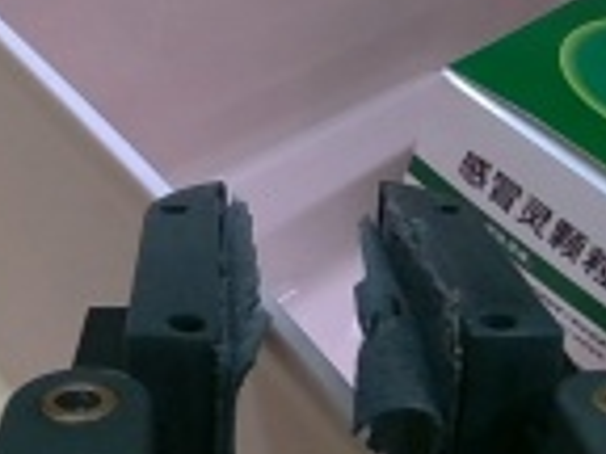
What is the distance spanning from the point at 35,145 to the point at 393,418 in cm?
8.4

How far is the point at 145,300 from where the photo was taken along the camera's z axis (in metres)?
0.081

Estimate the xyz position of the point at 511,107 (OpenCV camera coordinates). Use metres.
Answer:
(0.049, -0.028, 0.221)

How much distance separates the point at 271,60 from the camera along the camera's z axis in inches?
10.77

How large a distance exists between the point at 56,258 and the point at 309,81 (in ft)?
0.471

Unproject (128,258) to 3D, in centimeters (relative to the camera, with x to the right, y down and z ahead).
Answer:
(-2.5, 0.4, 12.9)

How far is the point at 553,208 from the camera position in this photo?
223 millimetres

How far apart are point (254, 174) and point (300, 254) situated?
0.113 ft

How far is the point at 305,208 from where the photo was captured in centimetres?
28.5

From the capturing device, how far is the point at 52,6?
20.8 cm

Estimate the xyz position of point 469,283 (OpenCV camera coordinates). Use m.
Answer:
(0.015, 0.005, 0.086)

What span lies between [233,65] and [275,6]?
0.067 feet

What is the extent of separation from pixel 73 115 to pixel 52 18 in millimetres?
103

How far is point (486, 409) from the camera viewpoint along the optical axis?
0.257 feet

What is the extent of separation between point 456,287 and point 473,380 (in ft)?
0.034

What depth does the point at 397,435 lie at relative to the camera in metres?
0.081

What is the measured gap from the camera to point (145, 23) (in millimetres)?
232

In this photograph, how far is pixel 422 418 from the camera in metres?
0.080
